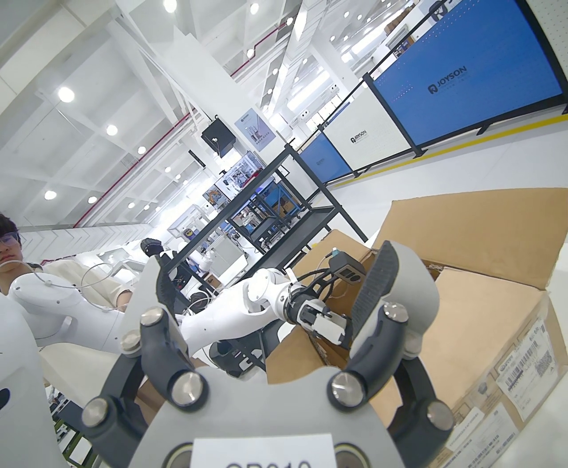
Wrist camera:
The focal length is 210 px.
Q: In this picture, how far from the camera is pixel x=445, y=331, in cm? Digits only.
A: 24.6
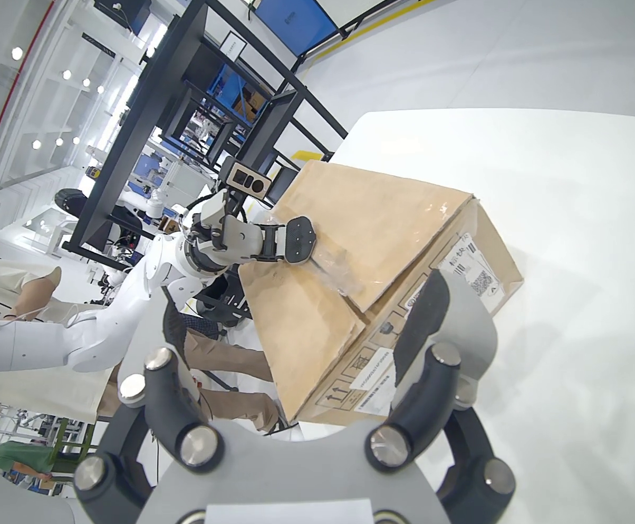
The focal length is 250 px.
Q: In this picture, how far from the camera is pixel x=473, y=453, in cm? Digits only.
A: 7.0
